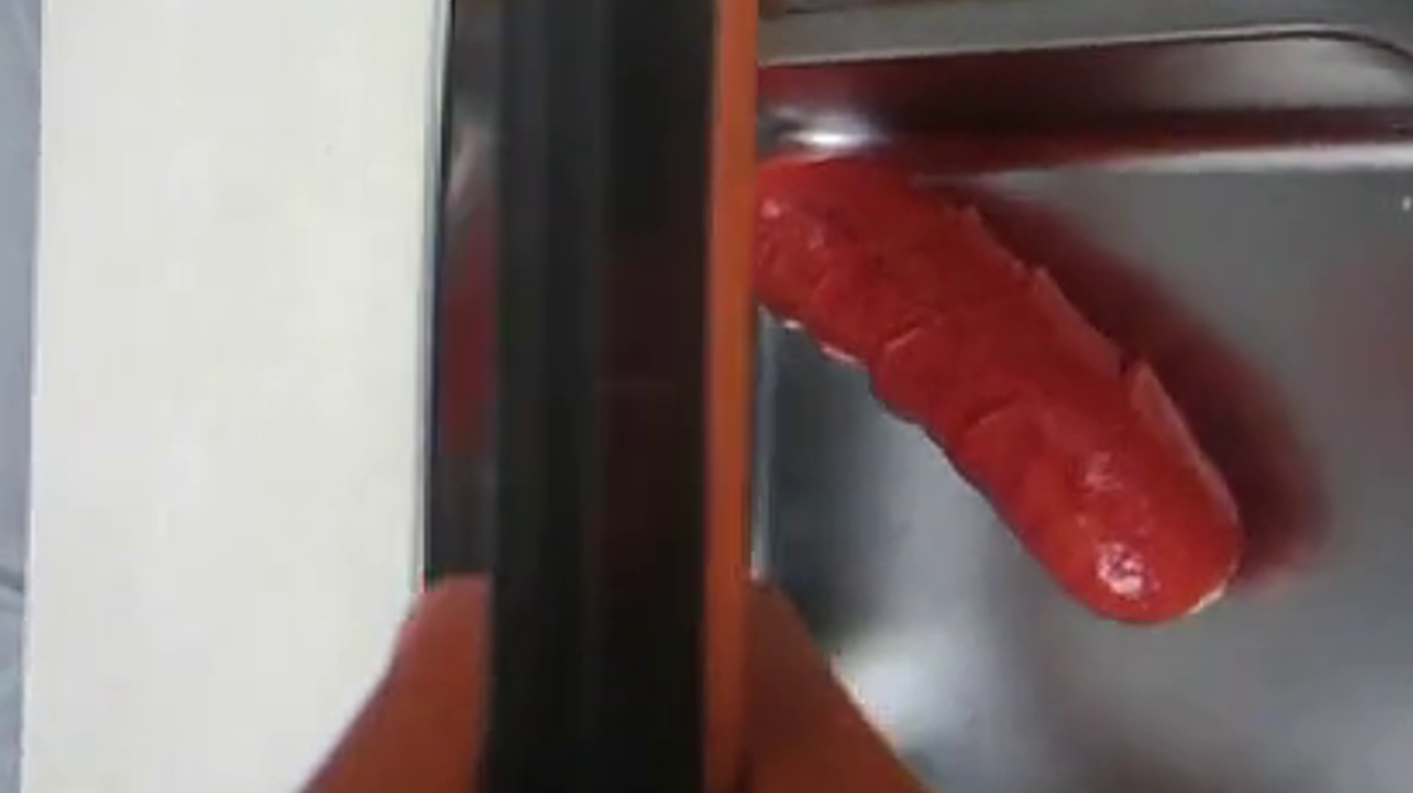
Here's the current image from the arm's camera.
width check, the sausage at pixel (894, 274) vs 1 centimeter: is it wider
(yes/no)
Yes
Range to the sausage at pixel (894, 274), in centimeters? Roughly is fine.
Close to 24 centimeters.
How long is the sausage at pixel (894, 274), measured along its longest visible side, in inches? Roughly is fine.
It comes to about 3 inches.
